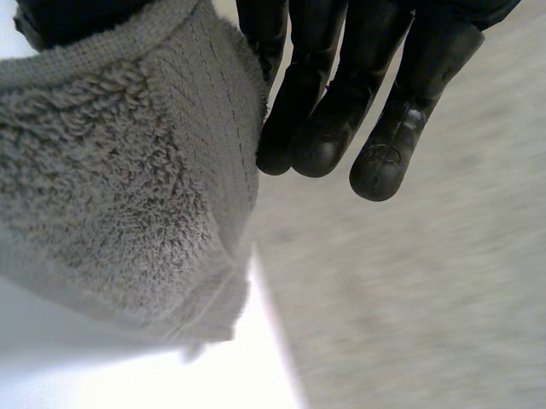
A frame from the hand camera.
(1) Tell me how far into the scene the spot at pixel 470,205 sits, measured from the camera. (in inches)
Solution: Looks like 20.0in.
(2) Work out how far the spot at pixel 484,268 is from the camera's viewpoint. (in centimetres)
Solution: Roughly 49.6cm.
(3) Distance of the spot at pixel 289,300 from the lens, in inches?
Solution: 23.8in from the camera.
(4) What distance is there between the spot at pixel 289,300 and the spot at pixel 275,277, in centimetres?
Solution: Somewhere around 4.8cm.
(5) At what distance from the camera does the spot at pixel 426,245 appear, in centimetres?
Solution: The spot at pixel 426,245 sits about 52.7cm away.
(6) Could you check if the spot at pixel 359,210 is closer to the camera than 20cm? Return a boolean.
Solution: false
